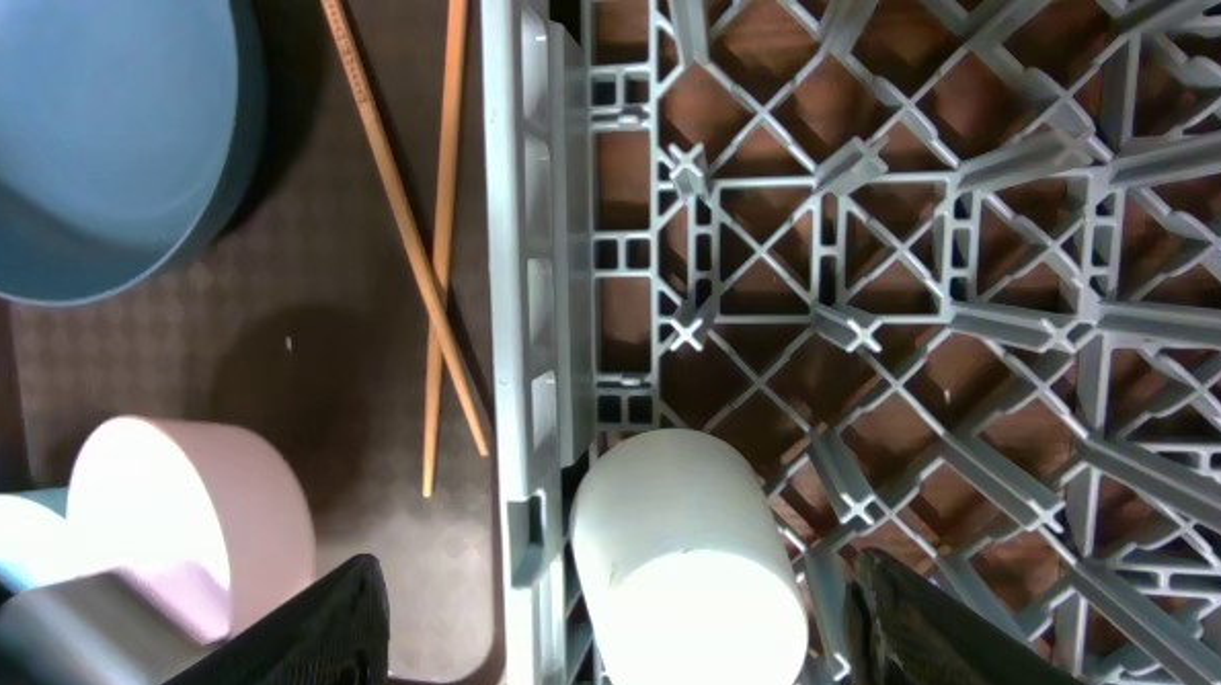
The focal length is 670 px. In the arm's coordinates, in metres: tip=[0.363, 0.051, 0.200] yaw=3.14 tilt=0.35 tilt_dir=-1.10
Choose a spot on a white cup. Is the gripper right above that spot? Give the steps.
White cup: pixel (682, 562)
Where the gripper would land: (683, 393)
Gap right in the image ≈ 0.007 m
Gap up in the image ≈ -0.028 m
Image right, in the arm's axes = (cos(yaw), sin(yaw)) = (cos(3.14), sin(3.14)) = (-1.000, 0.002)
Image up, in the arm's axes = (-sin(yaw), cos(yaw)) = (-0.002, -1.000)
Move = gap right · image right + gap up · image up = 0.007 · (-1.000, 0.002) + (-0.028) · (-0.002, -1.000) = (-0.007, 0.028) m
Target = tip + move = (0.363, 0.051) + (-0.007, 0.028) = (0.356, 0.079) m
Length of the move = √((-0.007)² + 0.028²) = 0.029 m
Lined up (within 0.02 m)? 0.029 ≥ 0.02, so no
